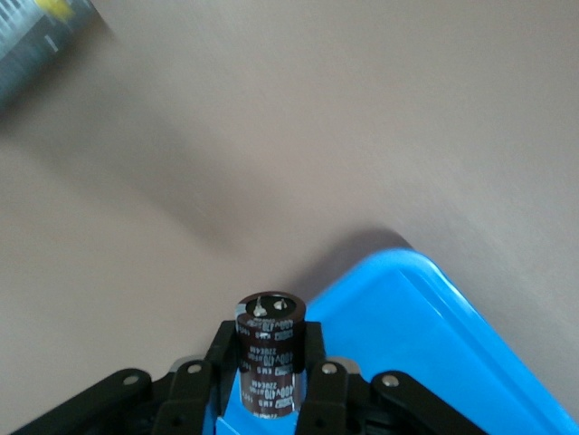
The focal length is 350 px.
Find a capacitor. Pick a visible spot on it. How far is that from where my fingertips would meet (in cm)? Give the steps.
Where the fingertips would meet: at (270, 354), depth ≈ 16.4 cm
Capacitor: at (269, 353), depth ≈ 14.6 cm
Forward = object depth - fingertip depth = 14.6 - 16.4 = -1.8 cm
Right of the fingertips ≈ 0.1 cm
Down from the fingertips ≈ -0.7 cm
Straight-line distance = sqrt(forward^2 + right^2 + down^2) = sqrt((-1.8)^2 + 0.1^2 + (-0.7)^2) = 1.9 cm
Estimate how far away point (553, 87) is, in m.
0.24
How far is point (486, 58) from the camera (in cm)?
23.5
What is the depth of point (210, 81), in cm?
24.6
